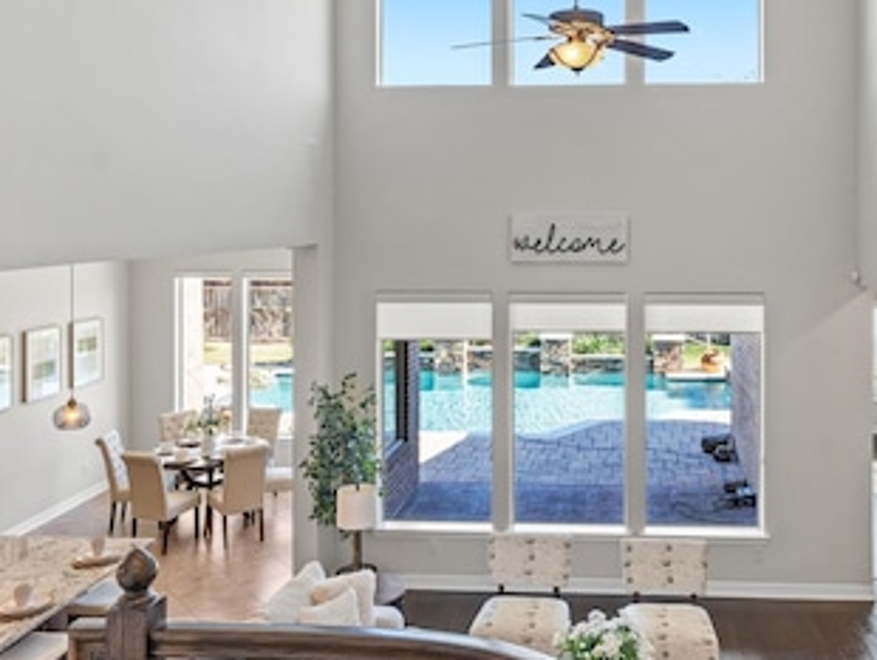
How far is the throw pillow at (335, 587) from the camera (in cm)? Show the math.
Edges: (310, 595), (375, 595)
True size ≈ 40.2 cm
Size in pixels = 375 - 310 = 65 px
Focal length ≈ 910 px
Depth = focal length × true size / size in pixels = 910 × 40.2 / 65 = 562.8 cm
